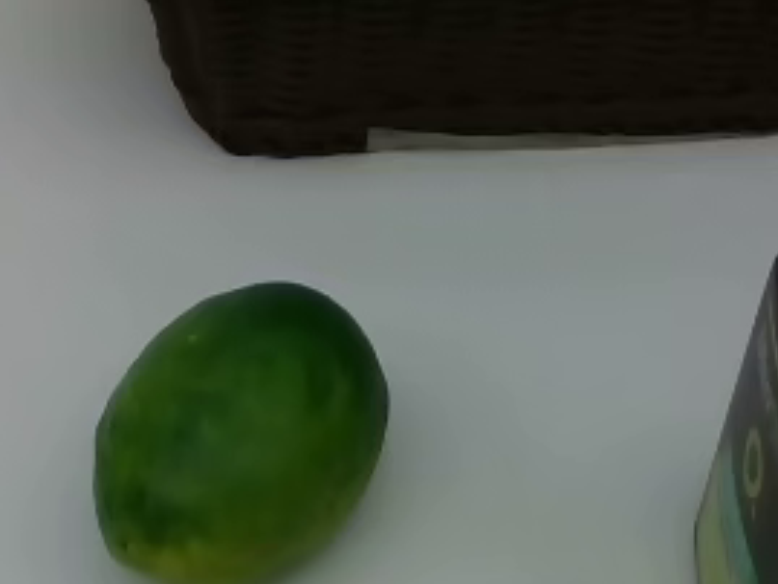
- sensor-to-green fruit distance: 0.392m.
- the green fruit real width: 0.062m.
